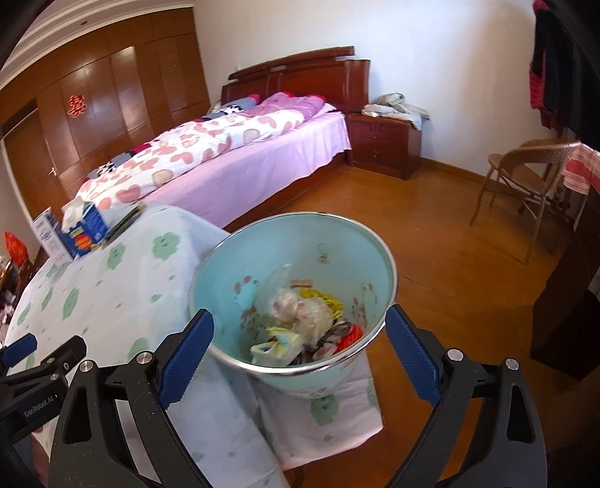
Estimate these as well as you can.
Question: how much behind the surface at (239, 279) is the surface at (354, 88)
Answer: 3.9 feet

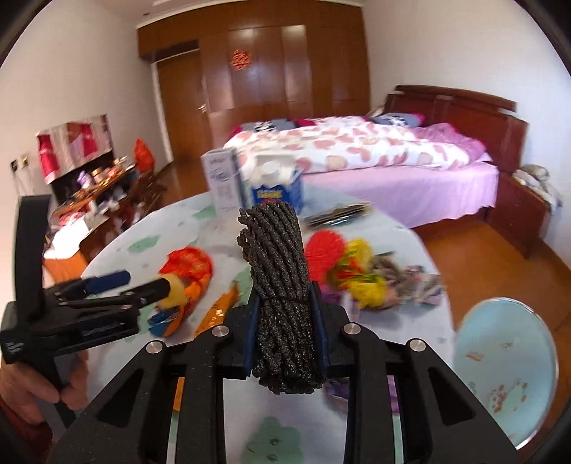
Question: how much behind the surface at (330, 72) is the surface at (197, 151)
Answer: 2.4 feet

